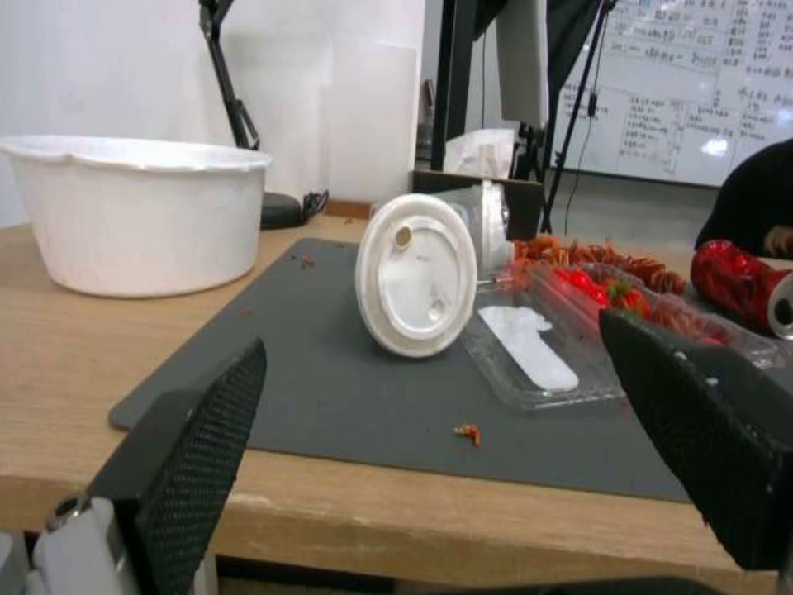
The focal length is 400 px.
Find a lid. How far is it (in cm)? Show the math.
Position in the image: (416, 257)
Edge pixels: (356, 275), (476, 275)
Size in the image = 476 - 356 = 120 px
True size ≈ 8.7 cm
Depth = focal length * true size / size in the image = 400 * 8.7 / 120 = 29.0 cm
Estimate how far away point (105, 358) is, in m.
0.270
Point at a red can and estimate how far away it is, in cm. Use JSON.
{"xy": [733, 279], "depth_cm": 44.7}
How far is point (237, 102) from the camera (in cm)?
65.6
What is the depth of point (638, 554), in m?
0.170
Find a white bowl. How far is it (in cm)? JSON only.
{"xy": [136, 217], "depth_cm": 32.5}
